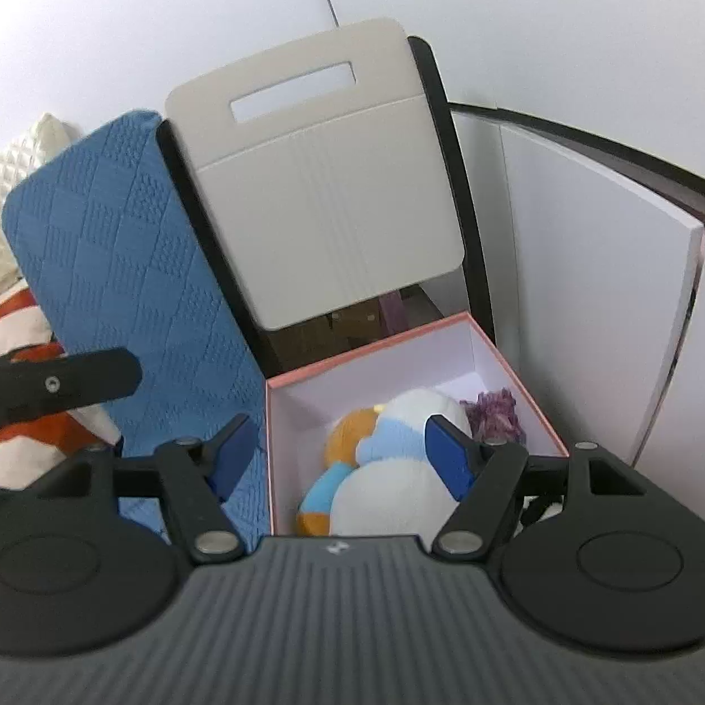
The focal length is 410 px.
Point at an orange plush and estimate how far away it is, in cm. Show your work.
Position in the image: (359, 423)
Edge pixels: (337, 461), (363, 408)
Size in the image = sqrt((363 - 337)^2 + (461 - 408)^2) = 59 px
True size ≈ 7.3 cm
Distance = focal length * true size / size in the image = 410 * 7.3 / 59 = 50.7 cm
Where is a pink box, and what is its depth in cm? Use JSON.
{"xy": [449, 354], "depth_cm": 57.0}
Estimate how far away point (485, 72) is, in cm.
46.2
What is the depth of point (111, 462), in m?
0.076
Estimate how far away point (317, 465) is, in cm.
55.2
